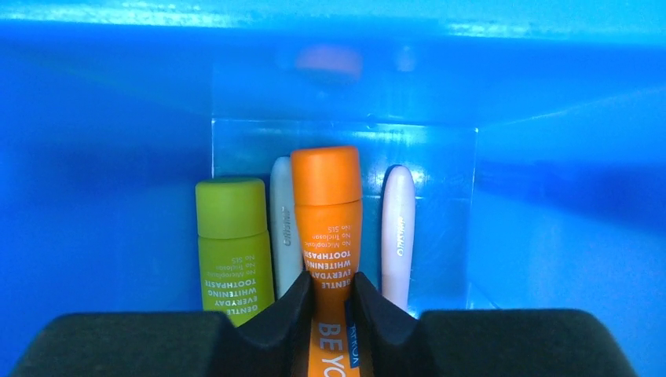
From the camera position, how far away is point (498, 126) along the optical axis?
0.460 feet

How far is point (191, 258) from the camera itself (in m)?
0.142

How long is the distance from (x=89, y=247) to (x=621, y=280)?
0.132 metres

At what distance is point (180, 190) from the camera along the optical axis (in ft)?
0.432

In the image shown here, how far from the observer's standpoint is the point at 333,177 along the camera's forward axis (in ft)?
0.416

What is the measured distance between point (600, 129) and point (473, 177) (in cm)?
7.6

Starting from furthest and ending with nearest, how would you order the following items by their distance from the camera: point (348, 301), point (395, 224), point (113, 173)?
point (395, 224), point (348, 301), point (113, 173)

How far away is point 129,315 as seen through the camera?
0.033 meters

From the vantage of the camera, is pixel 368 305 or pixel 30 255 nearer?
pixel 30 255

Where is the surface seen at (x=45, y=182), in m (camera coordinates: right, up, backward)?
(-0.063, 0.002, -0.072)

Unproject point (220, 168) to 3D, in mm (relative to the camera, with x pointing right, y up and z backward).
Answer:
(-56, 12, -161)

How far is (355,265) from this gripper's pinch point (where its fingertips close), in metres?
0.017

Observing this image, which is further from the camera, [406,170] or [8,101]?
[406,170]

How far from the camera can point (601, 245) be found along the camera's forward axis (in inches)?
3.44

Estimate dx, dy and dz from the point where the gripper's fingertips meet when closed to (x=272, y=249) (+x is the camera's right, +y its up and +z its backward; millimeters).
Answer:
(-28, 10, -8)

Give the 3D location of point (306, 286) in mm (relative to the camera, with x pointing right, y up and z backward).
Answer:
(-11, -33, -119)

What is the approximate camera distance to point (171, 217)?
126mm

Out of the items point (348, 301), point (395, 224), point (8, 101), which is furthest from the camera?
point (395, 224)

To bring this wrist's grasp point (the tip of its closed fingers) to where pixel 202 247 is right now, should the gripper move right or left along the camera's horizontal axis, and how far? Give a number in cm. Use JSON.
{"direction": "left", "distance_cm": 5.3}

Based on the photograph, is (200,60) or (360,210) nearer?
(200,60)

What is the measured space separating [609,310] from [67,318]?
0.357ft

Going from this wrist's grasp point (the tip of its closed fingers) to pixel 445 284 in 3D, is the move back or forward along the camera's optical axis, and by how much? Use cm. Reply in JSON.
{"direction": "forward", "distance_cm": 2.2}

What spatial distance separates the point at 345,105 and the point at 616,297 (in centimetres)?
9.5

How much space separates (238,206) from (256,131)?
0.042 metres

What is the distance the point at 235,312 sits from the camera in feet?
0.454

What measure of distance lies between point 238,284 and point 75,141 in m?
0.079

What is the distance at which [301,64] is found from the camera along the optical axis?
74 millimetres
